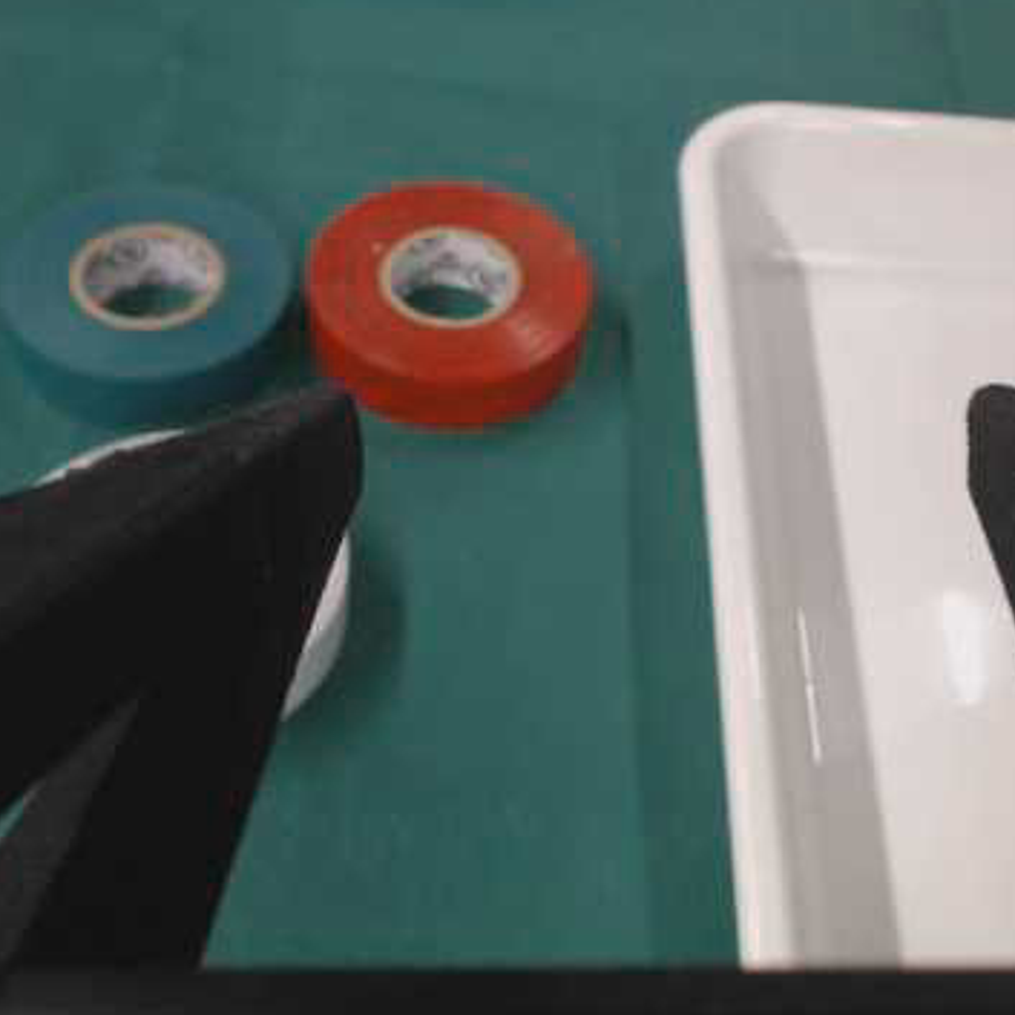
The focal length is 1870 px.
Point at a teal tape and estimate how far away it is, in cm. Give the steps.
Location: (148, 294)
Endpoints: (1, 304), (288, 304)
Span in the image = 288 - 1 = 287 px
True span: about 6.7 cm
Distance = focal length * true span / span in the image = 1870 * 6.7 / 287 = 43.7 cm
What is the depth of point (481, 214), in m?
0.489
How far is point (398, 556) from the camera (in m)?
0.434
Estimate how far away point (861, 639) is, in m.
0.439
